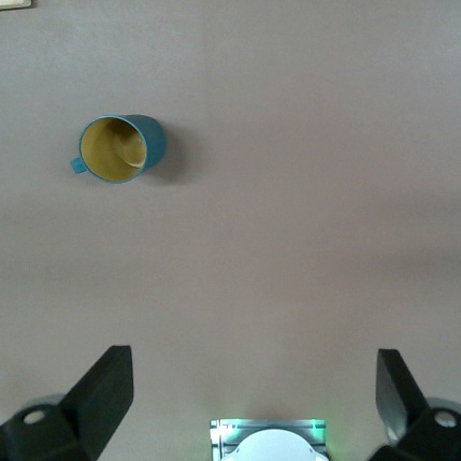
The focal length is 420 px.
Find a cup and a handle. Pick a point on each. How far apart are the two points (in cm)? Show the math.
Cup: at (119, 146), depth ≈ 58.4 cm
Handle: at (80, 168), depth ≈ 52.1 cm
Gap in the image plane ≈ 4.4 cm
Depth gap = 58.4 - 52.1 = 6.3 cm
Distance = √(gap in the image plane² + depth gap²) = √(4.4² + 6.3²) = 7.7 cm
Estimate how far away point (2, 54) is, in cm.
55.6
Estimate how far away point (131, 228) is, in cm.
61.8
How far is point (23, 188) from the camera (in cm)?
60.2
